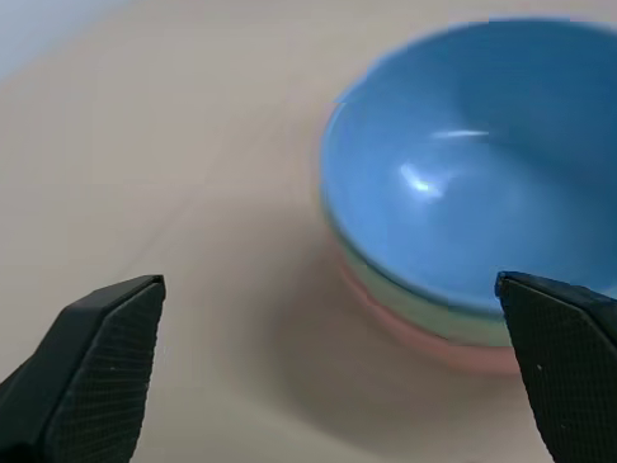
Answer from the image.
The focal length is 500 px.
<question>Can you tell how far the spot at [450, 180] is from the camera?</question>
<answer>I'd estimate 238 mm.</answer>
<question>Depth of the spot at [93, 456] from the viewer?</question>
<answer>65 mm.</answer>
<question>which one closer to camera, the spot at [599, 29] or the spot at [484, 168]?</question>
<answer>That would be the spot at [599, 29].</answer>
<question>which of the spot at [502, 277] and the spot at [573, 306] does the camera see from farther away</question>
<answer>the spot at [502, 277]</answer>
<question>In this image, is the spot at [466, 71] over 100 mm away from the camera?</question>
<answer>yep</answer>
